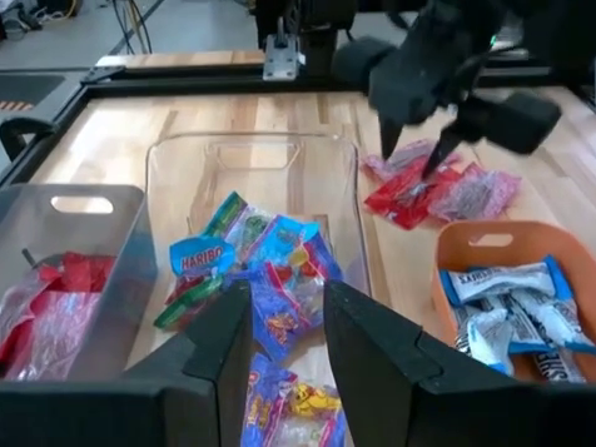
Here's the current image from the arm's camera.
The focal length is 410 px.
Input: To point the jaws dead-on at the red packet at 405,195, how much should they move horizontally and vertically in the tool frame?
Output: 151 mm to the right, then 61 mm down
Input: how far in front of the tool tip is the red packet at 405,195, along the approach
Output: 316 mm
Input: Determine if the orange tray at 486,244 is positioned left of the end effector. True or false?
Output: false
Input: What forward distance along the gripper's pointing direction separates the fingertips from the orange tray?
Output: 204 mm
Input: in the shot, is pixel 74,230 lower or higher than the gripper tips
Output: higher
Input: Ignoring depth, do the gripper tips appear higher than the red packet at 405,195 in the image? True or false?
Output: false
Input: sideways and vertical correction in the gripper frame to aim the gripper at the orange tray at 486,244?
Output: 178 mm to the right, then 70 mm down
